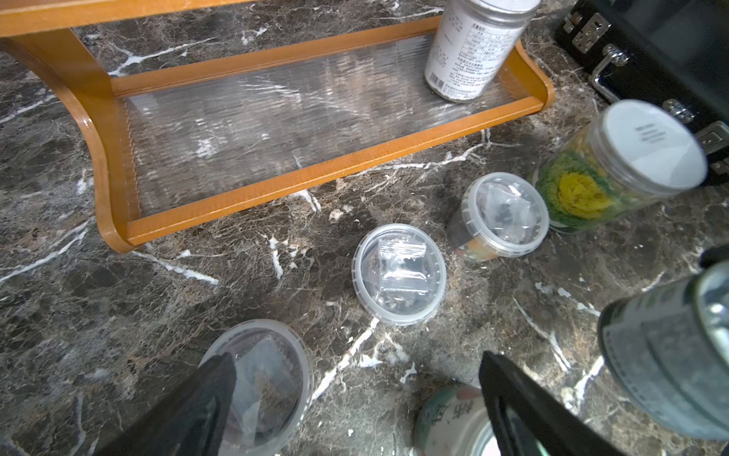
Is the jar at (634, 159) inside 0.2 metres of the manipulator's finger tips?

nope

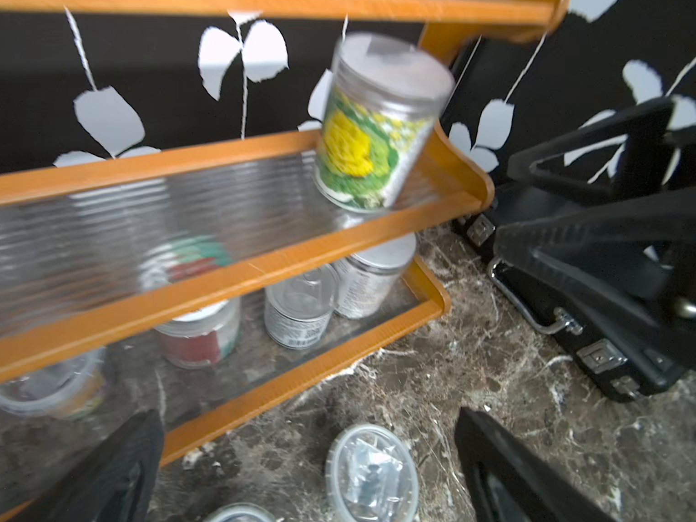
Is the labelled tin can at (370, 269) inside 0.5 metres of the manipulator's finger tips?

yep

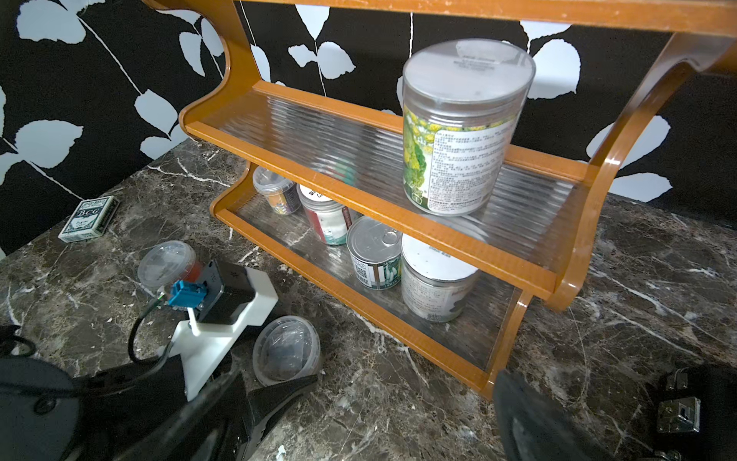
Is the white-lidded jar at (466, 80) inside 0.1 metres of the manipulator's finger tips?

nope

